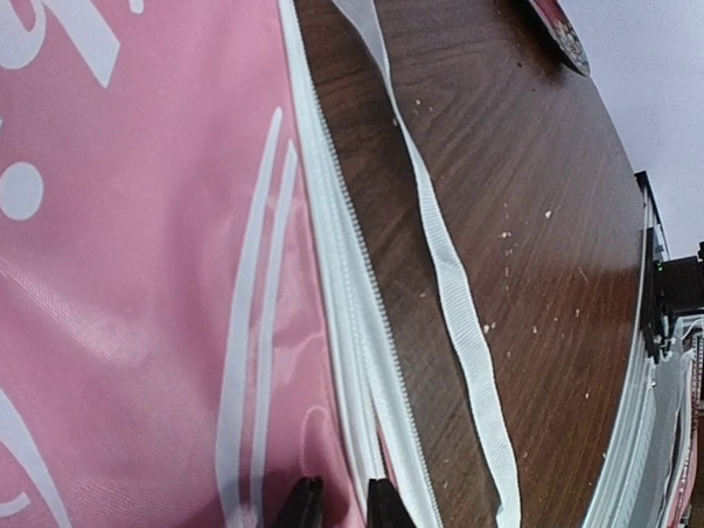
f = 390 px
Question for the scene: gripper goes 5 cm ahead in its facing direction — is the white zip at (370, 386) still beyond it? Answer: no
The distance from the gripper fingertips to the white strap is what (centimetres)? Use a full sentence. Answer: The gap from the gripper tips to the white strap is around 8.2 cm.
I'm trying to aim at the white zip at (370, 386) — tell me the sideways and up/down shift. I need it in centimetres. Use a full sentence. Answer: In the plane perpendicular to the gripper's axis, the tool must move to align with the white zip at (370, 386) by 0.7 cm to the right and 1.4 cm up.
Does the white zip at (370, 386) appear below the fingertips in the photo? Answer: No.
